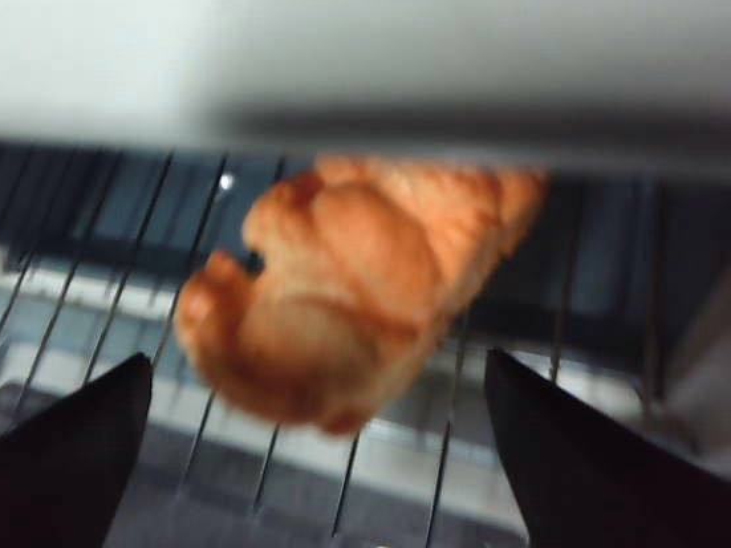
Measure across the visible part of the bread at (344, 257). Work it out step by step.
Actual span ≈ 5.2 cm
Edge pixels: (262, 194), (445, 334)
Apparent span = √((445 − 262)² + (334 − 194)²) = 230 px
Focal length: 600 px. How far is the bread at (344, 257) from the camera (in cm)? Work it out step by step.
Distance = focal length × actual span / apparent span = 600 × 5.2 / 230 = 13.6 cm
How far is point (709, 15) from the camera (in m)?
0.062
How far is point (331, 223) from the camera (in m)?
0.124
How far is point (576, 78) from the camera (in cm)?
7.6
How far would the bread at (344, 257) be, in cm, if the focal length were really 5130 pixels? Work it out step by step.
Distance = focal length × actual span / apparent span = 5130 × 5.2 / 230 = 116.0 cm
